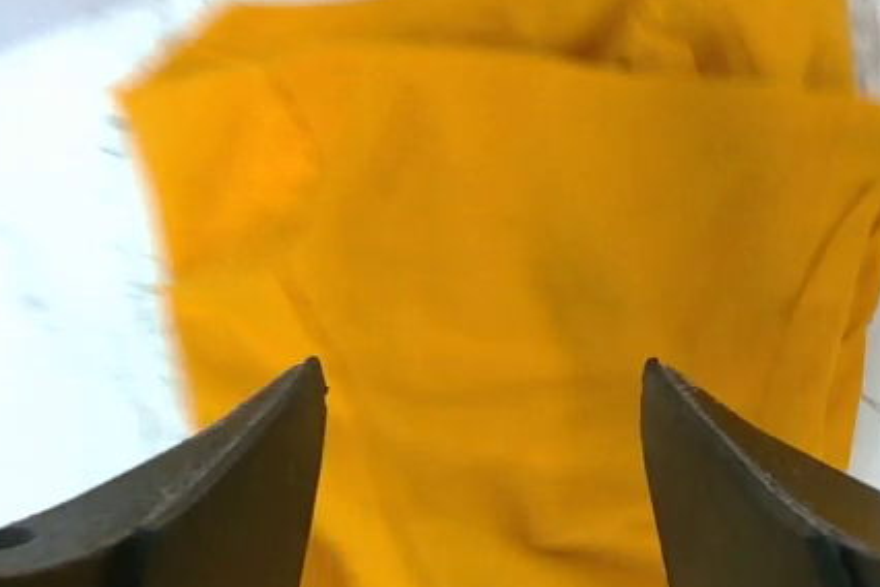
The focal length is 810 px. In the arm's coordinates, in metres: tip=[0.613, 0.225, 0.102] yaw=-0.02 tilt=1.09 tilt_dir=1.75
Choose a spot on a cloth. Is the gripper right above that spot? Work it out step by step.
Cloth: pixel (567, 158)
Where the gripper would land: (589, 399)
Gap right in the image ≈ -0.002 m
Gap up in the image ≈ 0.070 m
Image right, in the arm's axes = (cos(yaw), sin(yaw)) = (cos(-0.02), sin(-0.02)) = (1.000, -0.020)
Image up, in the arm's axes = (-sin(yaw), cos(yaw)) = (0.020, 1.000)
Move = gap right × image right + gap up × image up = -0.002 × (1.000, -0.020) + 0.070 × (0.020, 1.000) = (-0.001, 0.070) m
New position = tip + move = (0.613, 0.225) + (-0.001, 0.070) = (0.612, 0.295) m
Length of the move = √((-0.001)² + 0.070²) = 0.070 m
Lined up (within 0.02 m)? 0.070 ≥ 0.02, so no
